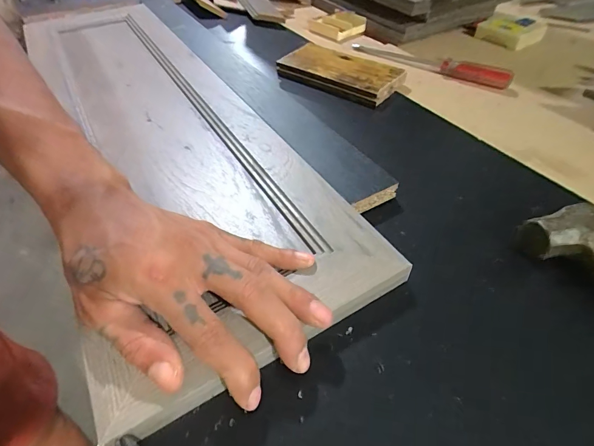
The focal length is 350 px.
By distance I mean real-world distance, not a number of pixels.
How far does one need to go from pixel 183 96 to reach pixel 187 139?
0.091 m

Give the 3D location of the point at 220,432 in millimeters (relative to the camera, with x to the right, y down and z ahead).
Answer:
(-40, 110, 182)

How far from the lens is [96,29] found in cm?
55.9

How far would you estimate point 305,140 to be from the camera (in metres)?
0.336

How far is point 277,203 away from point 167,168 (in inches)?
4.51

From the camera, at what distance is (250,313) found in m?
0.187

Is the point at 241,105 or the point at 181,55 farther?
the point at 181,55

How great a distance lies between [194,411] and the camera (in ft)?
0.622

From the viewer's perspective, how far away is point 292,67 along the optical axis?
0.453 metres

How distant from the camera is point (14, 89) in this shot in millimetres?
225

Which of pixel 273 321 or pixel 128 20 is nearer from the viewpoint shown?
pixel 273 321

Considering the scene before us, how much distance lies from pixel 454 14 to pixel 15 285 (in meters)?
1.611

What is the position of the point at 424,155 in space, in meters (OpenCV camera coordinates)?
(0.125, -0.065, 0.339)

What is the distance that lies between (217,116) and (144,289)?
0.764ft

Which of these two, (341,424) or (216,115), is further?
(216,115)

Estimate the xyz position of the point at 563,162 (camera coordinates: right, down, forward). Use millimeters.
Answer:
(255, -58, 333)

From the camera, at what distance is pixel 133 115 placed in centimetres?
38.5

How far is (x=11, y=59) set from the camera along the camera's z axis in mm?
233

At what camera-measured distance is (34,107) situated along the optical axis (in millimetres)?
228

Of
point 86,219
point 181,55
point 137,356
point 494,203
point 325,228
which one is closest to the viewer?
point 137,356

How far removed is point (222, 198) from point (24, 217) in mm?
1618

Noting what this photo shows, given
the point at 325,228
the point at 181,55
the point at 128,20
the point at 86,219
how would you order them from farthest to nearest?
1. the point at 128,20
2. the point at 181,55
3. the point at 325,228
4. the point at 86,219

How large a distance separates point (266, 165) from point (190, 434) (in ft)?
0.663
